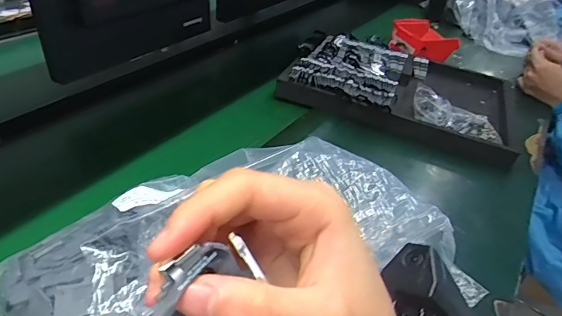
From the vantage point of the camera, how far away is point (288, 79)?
733 mm

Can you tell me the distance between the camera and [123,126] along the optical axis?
2.911ft

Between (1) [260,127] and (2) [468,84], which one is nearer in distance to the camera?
(1) [260,127]

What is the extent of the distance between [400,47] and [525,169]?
1.313ft

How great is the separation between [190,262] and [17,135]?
881 millimetres

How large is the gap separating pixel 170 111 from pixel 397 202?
726 mm

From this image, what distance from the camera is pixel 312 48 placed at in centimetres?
86.0

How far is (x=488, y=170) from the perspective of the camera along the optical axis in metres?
0.647

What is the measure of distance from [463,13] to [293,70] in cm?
61.0

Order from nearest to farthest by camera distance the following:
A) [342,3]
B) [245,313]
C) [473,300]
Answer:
1. [245,313]
2. [473,300]
3. [342,3]

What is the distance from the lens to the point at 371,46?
88.4 centimetres

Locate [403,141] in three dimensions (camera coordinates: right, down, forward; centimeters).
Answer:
(20.8, -2.8, 70.1)

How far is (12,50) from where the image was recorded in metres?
0.817

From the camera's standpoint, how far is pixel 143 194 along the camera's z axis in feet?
1.326

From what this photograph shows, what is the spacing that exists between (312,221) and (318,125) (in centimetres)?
55.2

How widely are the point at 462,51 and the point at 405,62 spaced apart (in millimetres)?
369

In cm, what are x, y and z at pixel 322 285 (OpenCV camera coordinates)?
(1.4, 4.4, 14.5)

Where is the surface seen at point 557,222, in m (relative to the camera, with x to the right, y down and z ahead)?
(0.541, 0.127, 0.812)

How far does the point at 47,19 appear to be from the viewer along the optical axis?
60.3 cm

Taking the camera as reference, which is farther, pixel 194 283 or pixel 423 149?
pixel 423 149

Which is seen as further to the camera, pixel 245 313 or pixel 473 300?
pixel 473 300

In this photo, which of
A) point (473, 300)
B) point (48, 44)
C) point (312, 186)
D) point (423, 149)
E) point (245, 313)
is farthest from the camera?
point (423, 149)

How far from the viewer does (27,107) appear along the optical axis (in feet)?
2.732
